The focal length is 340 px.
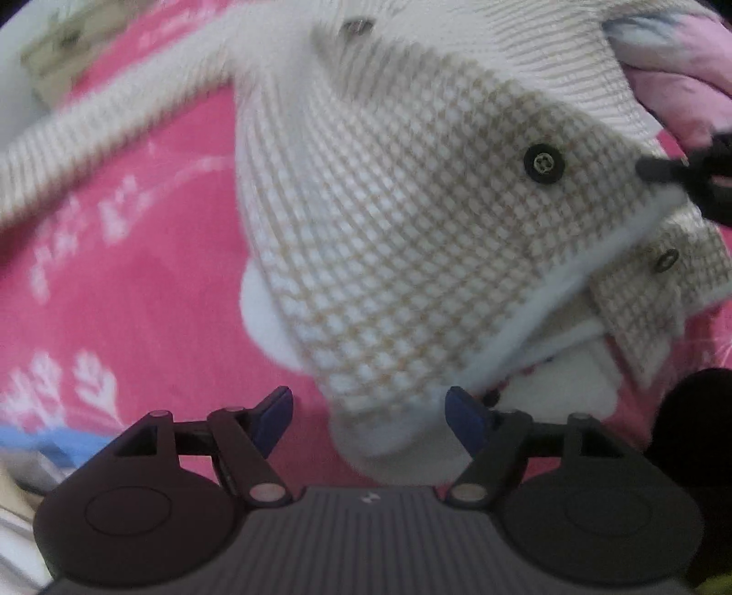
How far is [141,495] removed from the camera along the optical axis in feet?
0.169

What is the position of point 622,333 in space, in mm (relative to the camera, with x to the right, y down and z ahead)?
(167, 11, 180)

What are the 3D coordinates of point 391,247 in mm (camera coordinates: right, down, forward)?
(13, -39, 189)

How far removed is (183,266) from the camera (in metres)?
0.205

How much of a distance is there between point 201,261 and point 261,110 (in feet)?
0.387

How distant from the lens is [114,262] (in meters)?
0.203

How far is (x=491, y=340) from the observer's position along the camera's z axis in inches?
6.64

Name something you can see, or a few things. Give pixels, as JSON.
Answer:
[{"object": "button", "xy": [543, 163]}]

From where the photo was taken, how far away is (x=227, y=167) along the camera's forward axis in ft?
0.767

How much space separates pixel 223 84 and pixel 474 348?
0.334 meters

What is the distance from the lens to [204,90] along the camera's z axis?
0.845ft

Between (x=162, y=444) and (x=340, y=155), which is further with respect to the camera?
(x=340, y=155)

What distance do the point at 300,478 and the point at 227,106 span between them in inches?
12.35

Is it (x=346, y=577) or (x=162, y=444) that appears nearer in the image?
(x=346, y=577)

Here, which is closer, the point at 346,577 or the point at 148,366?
the point at 346,577

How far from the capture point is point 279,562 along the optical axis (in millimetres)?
42

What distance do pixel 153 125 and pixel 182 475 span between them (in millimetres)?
337

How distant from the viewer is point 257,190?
0.195m
